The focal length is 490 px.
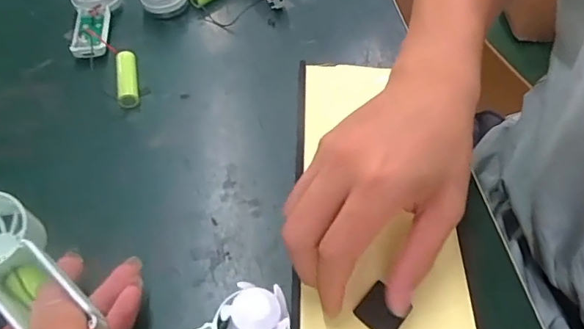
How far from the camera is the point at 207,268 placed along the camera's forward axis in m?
0.308

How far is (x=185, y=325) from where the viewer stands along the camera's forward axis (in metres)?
0.290

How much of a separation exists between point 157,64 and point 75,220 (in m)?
0.146

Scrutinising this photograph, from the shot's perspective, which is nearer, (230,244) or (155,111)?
(230,244)

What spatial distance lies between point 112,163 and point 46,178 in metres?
0.040

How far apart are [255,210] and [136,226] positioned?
74 millimetres

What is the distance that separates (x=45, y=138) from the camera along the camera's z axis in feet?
1.191

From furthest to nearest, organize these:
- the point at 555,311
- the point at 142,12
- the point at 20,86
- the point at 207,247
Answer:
the point at 142,12
the point at 20,86
the point at 555,311
the point at 207,247

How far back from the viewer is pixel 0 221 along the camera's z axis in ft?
0.944

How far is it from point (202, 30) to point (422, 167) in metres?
0.271

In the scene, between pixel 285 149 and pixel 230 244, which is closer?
pixel 230 244

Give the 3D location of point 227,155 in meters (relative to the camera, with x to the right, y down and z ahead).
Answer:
(-0.045, -0.007, 0.356)

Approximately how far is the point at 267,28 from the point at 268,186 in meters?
0.173

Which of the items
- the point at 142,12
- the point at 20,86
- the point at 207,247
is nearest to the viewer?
the point at 207,247

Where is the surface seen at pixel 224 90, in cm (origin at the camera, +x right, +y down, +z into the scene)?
(-5.3, -5.9, 39.7)

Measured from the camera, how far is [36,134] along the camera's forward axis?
36.5cm

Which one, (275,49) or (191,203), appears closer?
(191,203)

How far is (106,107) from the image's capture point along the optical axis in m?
0.381

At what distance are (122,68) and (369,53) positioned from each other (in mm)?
200

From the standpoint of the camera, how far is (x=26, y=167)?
34.3cm

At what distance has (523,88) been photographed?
872 mm

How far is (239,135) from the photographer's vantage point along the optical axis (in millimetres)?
367

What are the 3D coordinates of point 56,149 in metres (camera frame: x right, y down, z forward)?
(-0.161, -0.011, 0.356)
